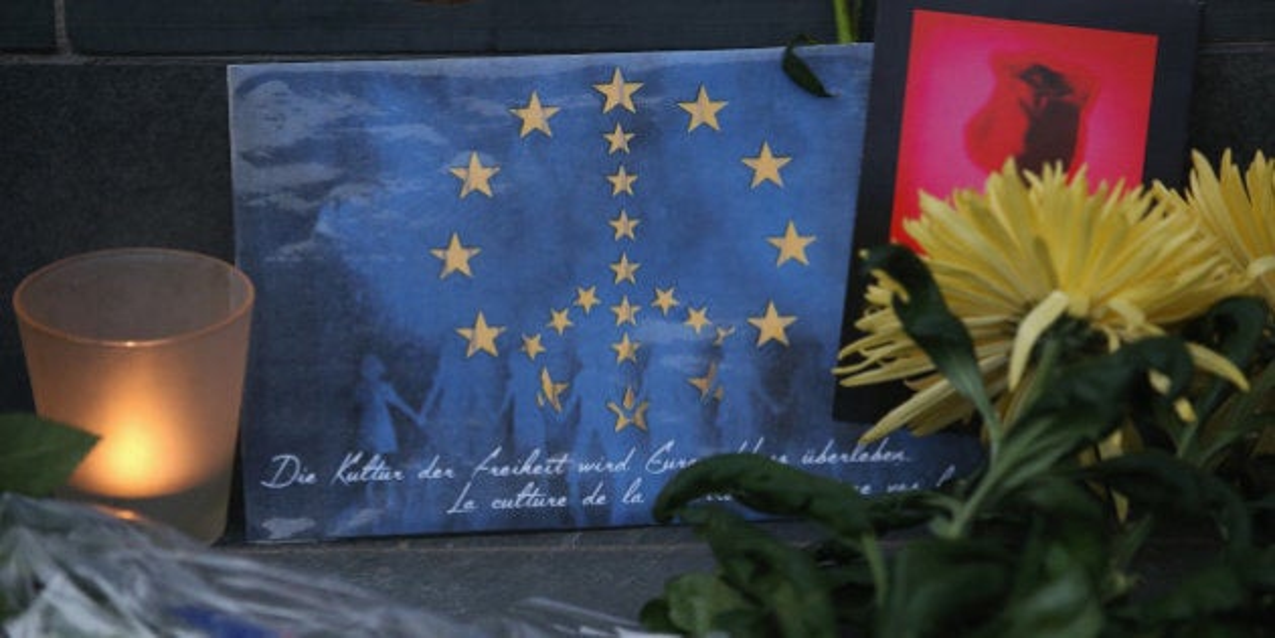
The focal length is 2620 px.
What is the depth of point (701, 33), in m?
0.997
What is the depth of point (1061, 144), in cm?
98.1
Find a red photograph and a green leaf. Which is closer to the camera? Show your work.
Red photograph: pixel (1018, 102), depth ≈ 98.0 cm
Green leaf: pixel (772, 493), depth ≈ 84.2 cm
Compare the depths: 84.2 < 98.0
Closer: green leaf
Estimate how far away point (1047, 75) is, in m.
0.978
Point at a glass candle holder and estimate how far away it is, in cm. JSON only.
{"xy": [142, 375], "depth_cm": 90.5}
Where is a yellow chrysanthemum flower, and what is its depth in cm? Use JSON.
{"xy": [1041, 284], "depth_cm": 84.5}
